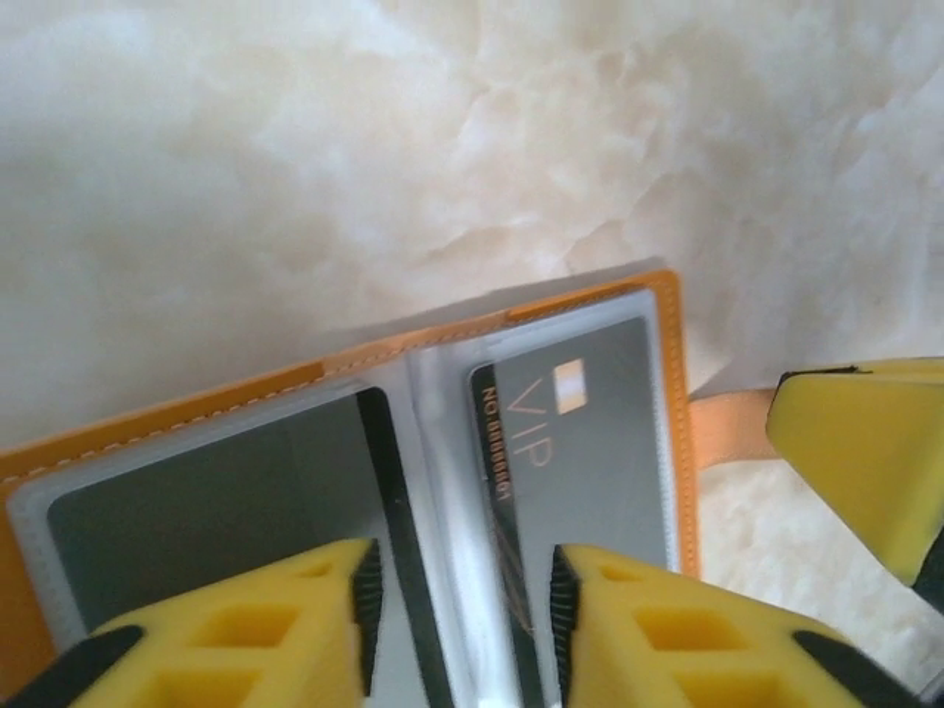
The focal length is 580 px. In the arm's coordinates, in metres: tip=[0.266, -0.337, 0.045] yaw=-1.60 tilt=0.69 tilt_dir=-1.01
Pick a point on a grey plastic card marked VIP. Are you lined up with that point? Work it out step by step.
Grey plastic card marked VIP: pixel (590, 429)
Spot straight below the gripper: (405, 529)
Error right in the image ≈ 0.048 m
Error up in the image ≈ 0.014 m
Image right, in the arm's axes = (cos(yaw), sin(yaw)) = (cos(-1.60), sin(-1.60)) = (-0.029, -1.000)
Image up, in the arm's axes = (-sin(yaw), cos(yaw)) = (1.000, -0.029)
Move = error right · image right + error up · image up = 0.048 · (-0.029, -1.000) + 0.014 · (1.000, -0.029) = (0.013, -0.048) m
New position = tip + move = (0.266, -0.337) + (0.013, -0.048) = (0.279, -0.385) m
Length of the move = √(0.013² + (-0.048)²) = 0.050 m
Lined up (within 0.02 m)? 0.050 ≥ 0.02, so no
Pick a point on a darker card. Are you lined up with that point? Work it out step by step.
Darker card: pixel (221, 509)
Spot straight below the gripper: (405, 529)
Error right in the image ≈ -0.032 m
Error up in the image ≈ 0.009 m
Image right, in the arm's axes = (cos(yaw), sin(yaw)) = (cos(-1.60), sin(-1.60)) = (-0.029, -1.000)
Image up, in the arm's axes = (-sin(yaw), cos(yaw)) = (1.000, -0.029)
Move = error right · image right + error up · image up = -0.032 · (-0.029, -1.000) + 0.009 · (1.000, -0.029) = (0.010, 0.032) m
New position = tip + move = (0.266, -0.337) + (0.010, 0.032) = (0.276, -0.305) m
Length of the move = √(0.010² + 0.032²) = 0.034 m
Lined up (within 0.02 m)? 0.034 ≥ 0.02, so no
